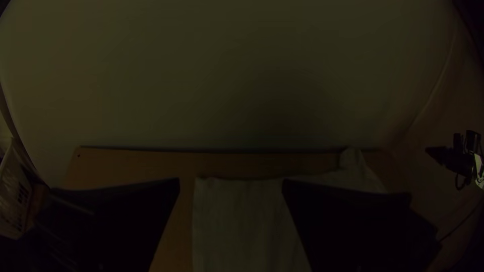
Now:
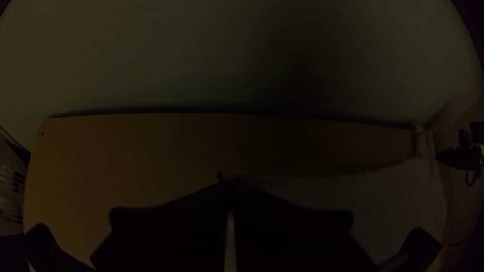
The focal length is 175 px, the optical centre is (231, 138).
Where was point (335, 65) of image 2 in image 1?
[246, 124]
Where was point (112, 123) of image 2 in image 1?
[132, 154]
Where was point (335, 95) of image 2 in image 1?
[254, 140]
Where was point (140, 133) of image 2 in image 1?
[149, 160]
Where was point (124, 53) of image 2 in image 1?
[144, 120]
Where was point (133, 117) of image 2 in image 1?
[144, 153]
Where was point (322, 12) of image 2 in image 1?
[231, 102]
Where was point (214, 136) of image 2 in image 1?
[185, 163]
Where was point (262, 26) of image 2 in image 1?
[204, 112]
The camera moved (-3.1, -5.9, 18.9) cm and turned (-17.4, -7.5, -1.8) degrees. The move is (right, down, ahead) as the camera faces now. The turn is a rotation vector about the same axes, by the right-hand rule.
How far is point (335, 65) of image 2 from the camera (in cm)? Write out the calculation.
In image 1: (246, 124)
Lens distortion: too large to triangulate
Estimated depth: about 15.6 cm
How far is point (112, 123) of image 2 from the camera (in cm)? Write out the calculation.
In image 1: (132, 154)
Lens distortion: too large to triangulate
Estimated depth: about 17.0 cm
